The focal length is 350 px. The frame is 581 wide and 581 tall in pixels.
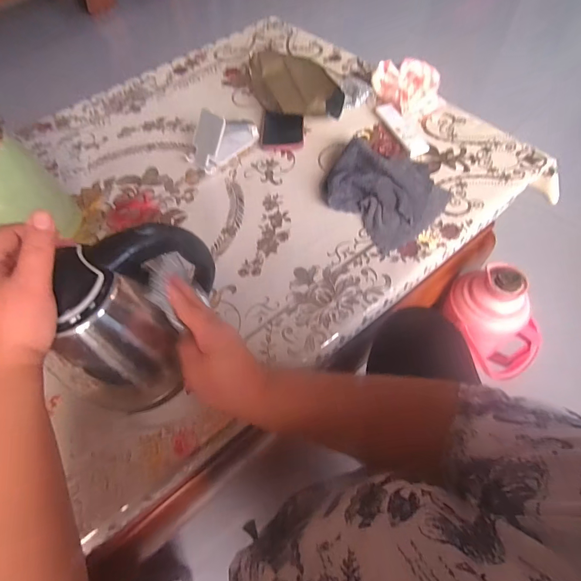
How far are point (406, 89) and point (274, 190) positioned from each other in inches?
13.35

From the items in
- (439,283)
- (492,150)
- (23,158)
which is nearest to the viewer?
(23,158)

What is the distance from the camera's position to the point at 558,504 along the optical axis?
0.18m

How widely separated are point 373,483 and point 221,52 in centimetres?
96.3

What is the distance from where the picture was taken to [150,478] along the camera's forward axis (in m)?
0.40

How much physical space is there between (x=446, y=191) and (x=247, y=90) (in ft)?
1.59

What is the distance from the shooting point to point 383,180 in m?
0.54

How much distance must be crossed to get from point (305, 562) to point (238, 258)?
1.261 feet

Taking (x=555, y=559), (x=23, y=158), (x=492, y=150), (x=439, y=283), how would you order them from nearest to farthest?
(x=555, y=559) → (x=23, y=158) → (x=492, y=150) → (x=439, y=283)

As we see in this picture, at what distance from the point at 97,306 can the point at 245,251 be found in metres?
0.26

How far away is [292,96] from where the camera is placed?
0.64m

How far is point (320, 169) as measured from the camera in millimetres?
614

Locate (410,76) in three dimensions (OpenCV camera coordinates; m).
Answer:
(0.234, -0.416, 0.676)

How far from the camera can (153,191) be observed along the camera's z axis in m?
0.62

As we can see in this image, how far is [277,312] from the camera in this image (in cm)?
48.2

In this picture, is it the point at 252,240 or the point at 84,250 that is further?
the point at 252,240

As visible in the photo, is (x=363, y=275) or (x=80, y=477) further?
(x=363, y=275)

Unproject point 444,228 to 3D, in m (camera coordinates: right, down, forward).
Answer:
(0.237, -0.095, 0.534)

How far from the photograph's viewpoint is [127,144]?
69.4cm

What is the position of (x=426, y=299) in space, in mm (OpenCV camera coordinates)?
(289, 19, 740)

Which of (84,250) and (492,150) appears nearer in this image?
(84,250)

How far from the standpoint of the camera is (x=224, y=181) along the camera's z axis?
617 mm

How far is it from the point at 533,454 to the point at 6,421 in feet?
1.14
